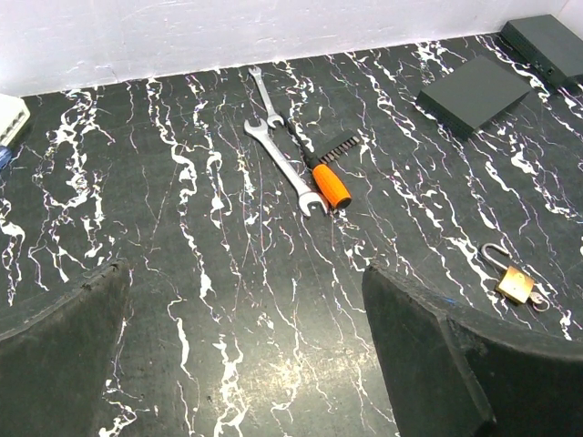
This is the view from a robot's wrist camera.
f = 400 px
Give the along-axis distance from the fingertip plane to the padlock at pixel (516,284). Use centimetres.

15.0 cm

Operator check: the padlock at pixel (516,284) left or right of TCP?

right

